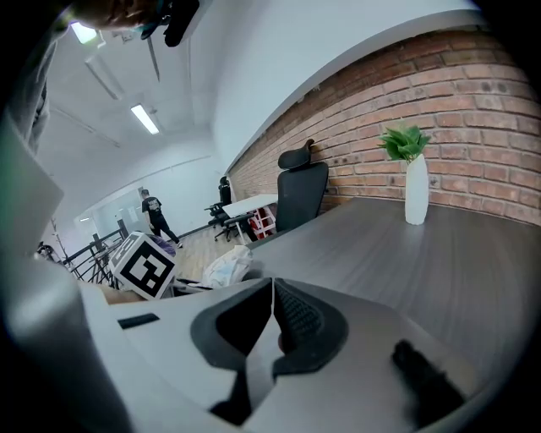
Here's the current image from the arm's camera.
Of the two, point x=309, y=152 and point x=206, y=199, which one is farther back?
point x=206, y=199
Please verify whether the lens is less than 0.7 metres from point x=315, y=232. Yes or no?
yes
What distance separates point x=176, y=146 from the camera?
3.02 metres
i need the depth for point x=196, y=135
3.21 metres
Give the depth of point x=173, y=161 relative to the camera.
3.09 metres
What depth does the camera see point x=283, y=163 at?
0.93 metres
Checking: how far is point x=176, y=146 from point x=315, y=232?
4.57 metres
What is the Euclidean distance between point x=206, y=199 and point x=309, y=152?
3.87 metres
